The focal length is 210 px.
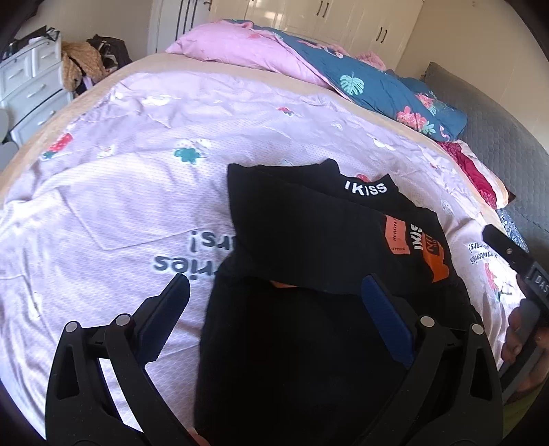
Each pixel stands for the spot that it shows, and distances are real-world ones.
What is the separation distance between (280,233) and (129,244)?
0.162m

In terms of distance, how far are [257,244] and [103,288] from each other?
164 mm

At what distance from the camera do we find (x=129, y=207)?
0.672ft

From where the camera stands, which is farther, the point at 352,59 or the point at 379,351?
the point at 352,59

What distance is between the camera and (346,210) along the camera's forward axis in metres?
0.277

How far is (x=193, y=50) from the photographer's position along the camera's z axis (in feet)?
2.445

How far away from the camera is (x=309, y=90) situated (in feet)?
2.413

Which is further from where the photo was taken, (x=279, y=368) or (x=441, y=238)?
(x=441, y=238)

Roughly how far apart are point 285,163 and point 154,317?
0.295m

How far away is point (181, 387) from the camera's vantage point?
4.55 inches

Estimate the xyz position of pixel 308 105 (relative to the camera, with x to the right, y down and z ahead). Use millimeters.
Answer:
(99, -322, 540)

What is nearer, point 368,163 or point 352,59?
point 368,163

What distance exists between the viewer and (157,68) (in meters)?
0.592

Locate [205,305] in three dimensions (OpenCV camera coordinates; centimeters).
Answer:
(-6.2, 7.8, 17.2)

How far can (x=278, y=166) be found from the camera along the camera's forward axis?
30.6cm

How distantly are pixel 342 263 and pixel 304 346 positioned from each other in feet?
0.336

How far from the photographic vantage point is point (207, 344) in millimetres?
139

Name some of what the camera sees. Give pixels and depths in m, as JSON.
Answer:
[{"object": "lilac strawberry-print sheet", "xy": [120, 206], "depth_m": 0.201}]
